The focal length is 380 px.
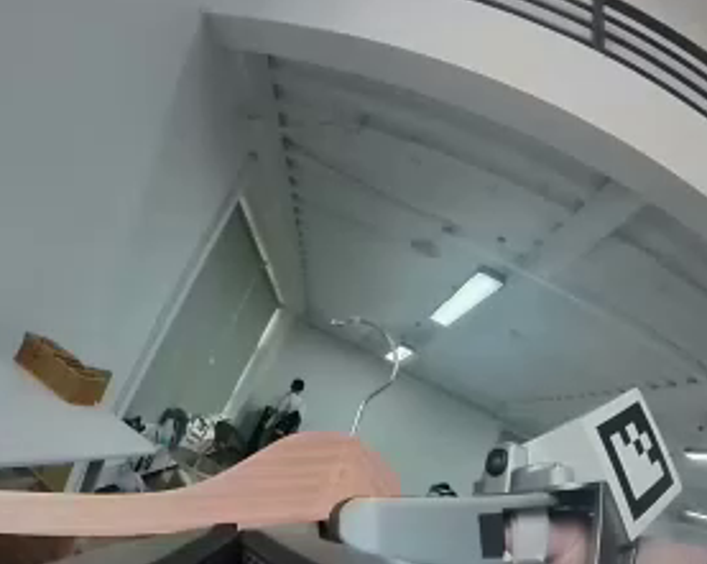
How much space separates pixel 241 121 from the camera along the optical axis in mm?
2320

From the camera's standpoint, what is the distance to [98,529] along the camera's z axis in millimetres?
116

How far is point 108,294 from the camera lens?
1.600 meters

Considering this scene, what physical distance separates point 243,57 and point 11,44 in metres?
1.294

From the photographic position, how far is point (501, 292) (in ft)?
11.337

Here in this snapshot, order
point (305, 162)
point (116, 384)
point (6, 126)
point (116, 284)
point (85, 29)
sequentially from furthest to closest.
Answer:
point (305, 162) > point (116, 384) > point (116, 284) > point (85, 29) > point (6, 126)

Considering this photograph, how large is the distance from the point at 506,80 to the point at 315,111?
4.314ft

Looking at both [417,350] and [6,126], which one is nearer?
[6,126]

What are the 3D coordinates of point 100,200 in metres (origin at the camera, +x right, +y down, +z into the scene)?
(-1.006, -0.373, 1.354)

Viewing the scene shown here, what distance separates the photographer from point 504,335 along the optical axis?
4.107 meters

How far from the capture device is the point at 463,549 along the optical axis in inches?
5.98

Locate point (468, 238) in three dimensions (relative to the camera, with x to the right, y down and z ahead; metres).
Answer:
(0.865, -0.331, 3.012)

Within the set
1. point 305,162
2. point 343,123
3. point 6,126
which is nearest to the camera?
point 6,126

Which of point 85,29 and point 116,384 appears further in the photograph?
point 116,384

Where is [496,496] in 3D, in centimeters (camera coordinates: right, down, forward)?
(7.2, 9.7, 16.8)

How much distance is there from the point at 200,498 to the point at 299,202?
3518 millimetres

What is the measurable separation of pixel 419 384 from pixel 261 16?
16.692 ft

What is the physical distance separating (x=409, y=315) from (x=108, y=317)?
357.5 centimetres

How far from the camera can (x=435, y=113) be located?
2.147m

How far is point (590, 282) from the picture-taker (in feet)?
9.037

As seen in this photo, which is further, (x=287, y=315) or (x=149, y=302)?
(x=287, y=315)

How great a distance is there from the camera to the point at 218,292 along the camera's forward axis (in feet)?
11.433

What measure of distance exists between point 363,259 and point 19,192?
3.257 meters
